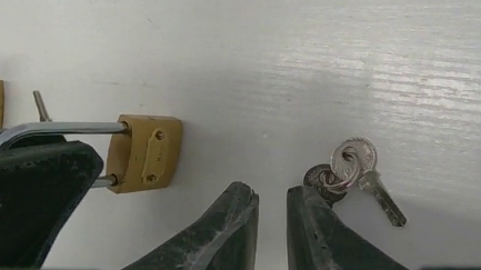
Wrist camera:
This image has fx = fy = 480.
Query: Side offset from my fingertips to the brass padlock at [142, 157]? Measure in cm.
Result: 5.0 centimetres to the left
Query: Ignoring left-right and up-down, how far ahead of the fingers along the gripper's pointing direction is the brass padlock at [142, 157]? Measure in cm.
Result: 3.0 centimetres
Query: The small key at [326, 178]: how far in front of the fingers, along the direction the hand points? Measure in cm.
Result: 1.6 centimetres
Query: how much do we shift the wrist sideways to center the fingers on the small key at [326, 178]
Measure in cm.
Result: 1.9 centimetres to the right
